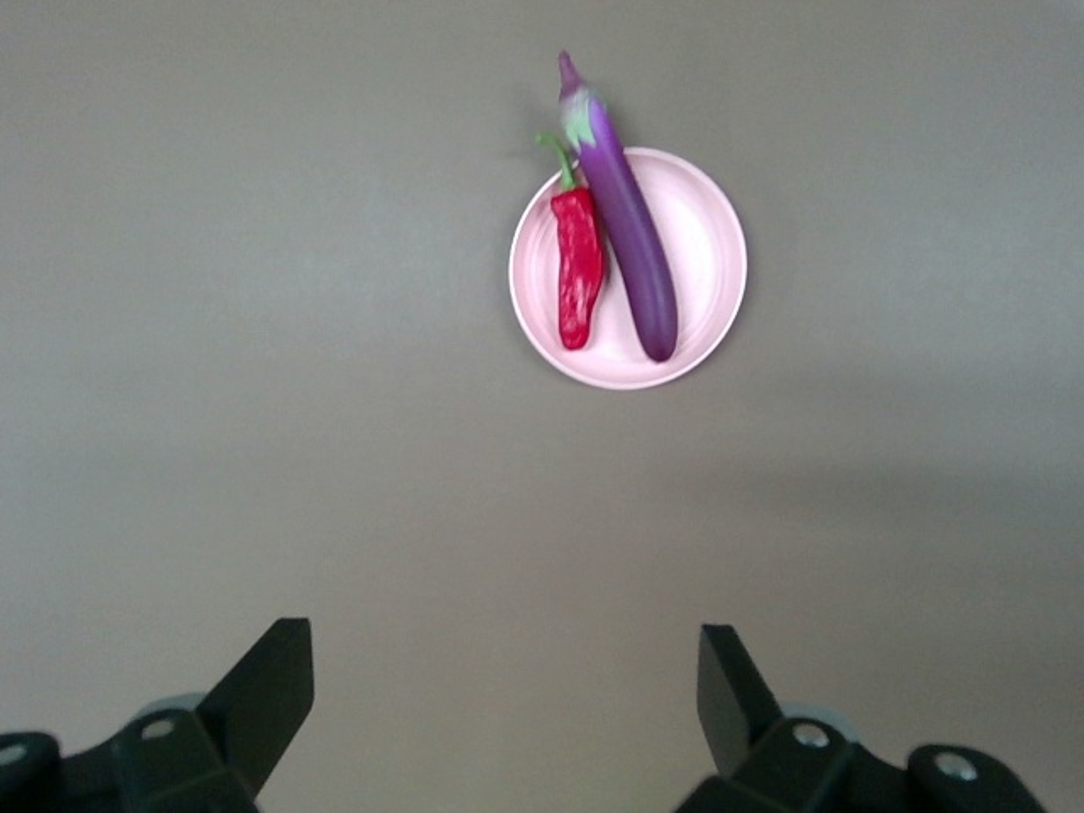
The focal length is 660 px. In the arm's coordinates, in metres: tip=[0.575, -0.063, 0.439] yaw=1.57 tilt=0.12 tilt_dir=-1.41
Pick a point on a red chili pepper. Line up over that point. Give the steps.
Red chili pepper: pixel (581, 275)
Where the gripper would land: (591, 430)
Error right in the picture ~ -0.005 m
Error up in the picture ~ 0.135 m
Picture right, in the arm's axes = (cos(yaw), sin(yaw)) = (cos(1.57), sin(1.57)) = (0.001, 1.000)
Picture up, in the arm's axes = (-sin(yaw), cos(yaw)) = (-1.000, 0.001)
Move = error right * picture right + error up * picture up = -0.005 * (0.001, 1.000) + 0.135 * (-1.000, 0.001) = (-0.135, -0.005) m
Target = tip + move = (0.575, -0.063) + (-0.135, -0.005) = (0.440, -0.068) m
Length of the move = sqrt((-0.135)**2 + (-0.005)**2) = 0.135 m
Lined up to begin with (within 0.02 m)? 0.135 >= 0.02, so no
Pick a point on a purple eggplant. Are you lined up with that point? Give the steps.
Purple eggplant: pixel (588, 127)
Where the gripper would land: (591, 430)
Error right in the picture ~ 0.003 m
Error up in the picture ~ 0.243 m
Picture right, in the arm's axes = (cos(yaw), sin(yaw)) = (cos(1.57), sin(1.57)) = (0.001, 1.000)
Picture up, in the arm's axes = (-sin(yaw), cos(yaw)) = (-1.000, 0.001)
Move = error right * picture right + error up * picture up = 0.003 * (0.001, 1.000) + 0.243 * (-1.000, 0.001) = (-0.243, 0.003) m
Target = tip + move = (0.575, -0.063) + (-0.243, 0.003) = (0.332, -0.060) m
Length of the move = sqrt((-0.243)**2 + 0.003**2) = 0.243 m
Lined up (within 0.02 m)? 0.243 >= 0.02, so no
